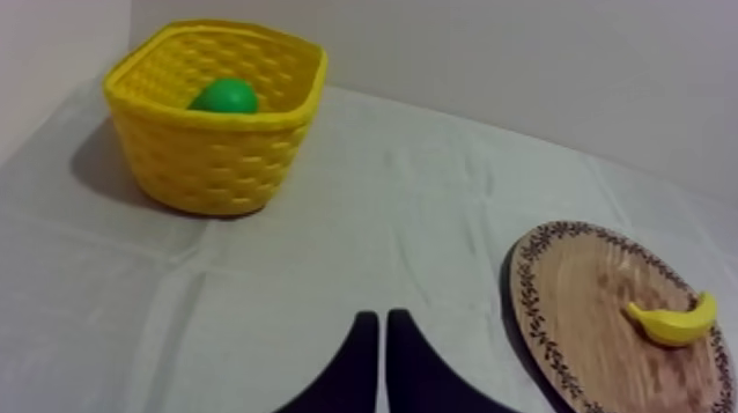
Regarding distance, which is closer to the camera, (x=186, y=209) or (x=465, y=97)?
(x=186, y=209)

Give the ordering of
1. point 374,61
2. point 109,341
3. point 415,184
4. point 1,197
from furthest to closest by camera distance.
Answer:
1. point 374,61
2. point 415,184
3. point 1,197
4. point 109,341

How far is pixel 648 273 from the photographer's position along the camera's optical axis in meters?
0.449

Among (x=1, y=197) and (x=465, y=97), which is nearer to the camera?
(x=1, y=197)

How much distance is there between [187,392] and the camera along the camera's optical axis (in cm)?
24.9

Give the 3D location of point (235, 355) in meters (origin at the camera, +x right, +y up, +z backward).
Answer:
(-0.090, -0.101, -0.281)

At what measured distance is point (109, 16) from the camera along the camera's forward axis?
0.532 meters

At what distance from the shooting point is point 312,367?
289 mm

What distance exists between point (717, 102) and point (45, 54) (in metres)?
1.029

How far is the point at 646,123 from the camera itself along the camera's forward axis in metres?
0.649

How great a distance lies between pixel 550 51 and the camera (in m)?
0.601

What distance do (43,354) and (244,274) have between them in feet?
0.560

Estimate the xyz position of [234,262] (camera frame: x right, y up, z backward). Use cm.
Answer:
(-10.9, -4.5, -34.9)

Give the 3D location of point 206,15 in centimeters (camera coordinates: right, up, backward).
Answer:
(-24.3, 28.5, -59.4)

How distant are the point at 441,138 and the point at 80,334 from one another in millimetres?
486

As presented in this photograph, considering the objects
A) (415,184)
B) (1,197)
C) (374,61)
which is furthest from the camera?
(374,61)

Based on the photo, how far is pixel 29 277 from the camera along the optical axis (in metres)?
0.276

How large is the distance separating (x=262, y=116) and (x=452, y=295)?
0.212m

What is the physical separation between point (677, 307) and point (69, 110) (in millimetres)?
772

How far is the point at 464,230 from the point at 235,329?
0.248 m

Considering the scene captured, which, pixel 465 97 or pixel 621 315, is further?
pixel 465 97

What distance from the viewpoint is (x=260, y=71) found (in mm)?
482

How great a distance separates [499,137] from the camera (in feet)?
2.114
